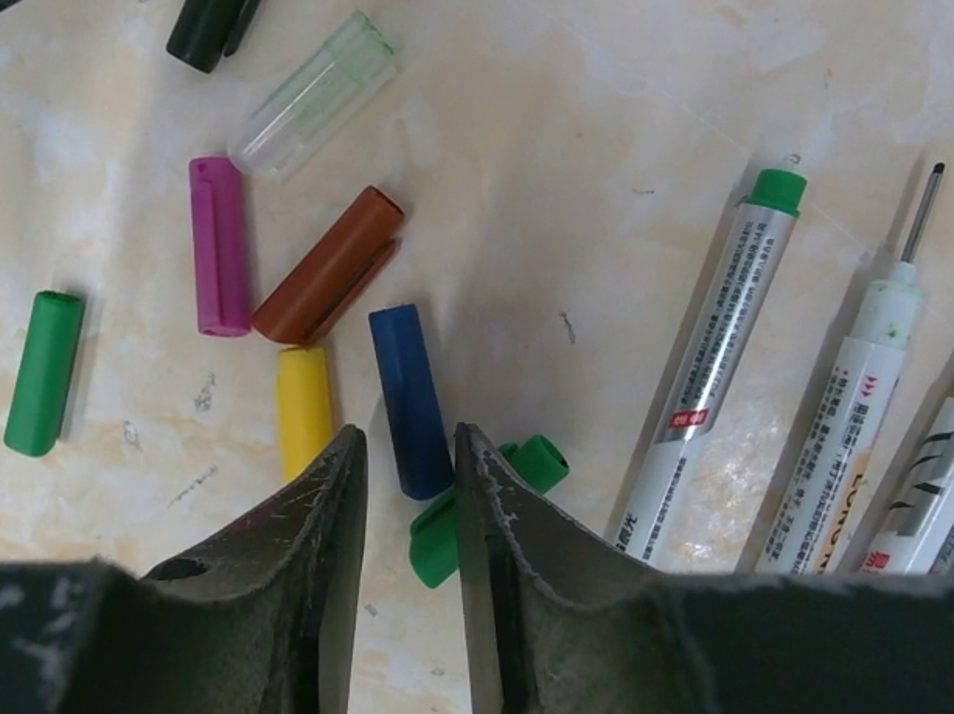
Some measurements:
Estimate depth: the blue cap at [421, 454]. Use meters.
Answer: 0.149
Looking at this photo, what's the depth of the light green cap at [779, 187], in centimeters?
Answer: 12.8
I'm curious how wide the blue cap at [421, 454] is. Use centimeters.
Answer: 1.2
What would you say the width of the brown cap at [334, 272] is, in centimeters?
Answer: 1.4
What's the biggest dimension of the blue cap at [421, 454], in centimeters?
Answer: 4.3
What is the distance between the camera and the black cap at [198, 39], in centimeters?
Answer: 15.0
